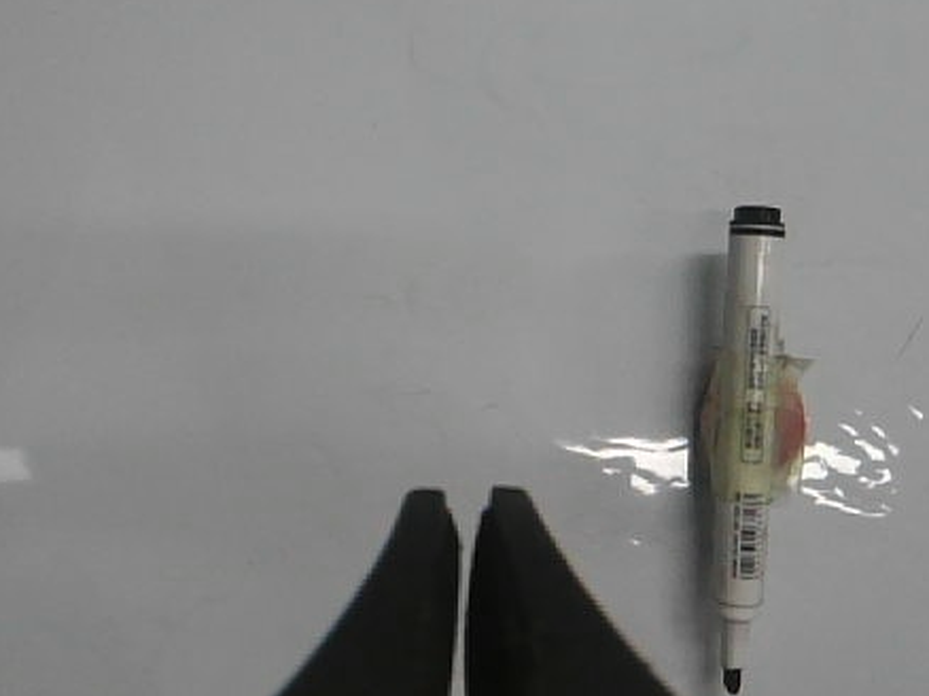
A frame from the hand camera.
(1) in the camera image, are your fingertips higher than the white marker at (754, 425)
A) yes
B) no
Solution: B)
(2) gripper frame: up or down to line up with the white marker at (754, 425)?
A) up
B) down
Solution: B)
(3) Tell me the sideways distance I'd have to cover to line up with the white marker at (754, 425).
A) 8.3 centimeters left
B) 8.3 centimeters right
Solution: B)
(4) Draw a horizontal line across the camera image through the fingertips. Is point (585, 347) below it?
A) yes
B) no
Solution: B)
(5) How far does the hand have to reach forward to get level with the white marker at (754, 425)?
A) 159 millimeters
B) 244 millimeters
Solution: A)
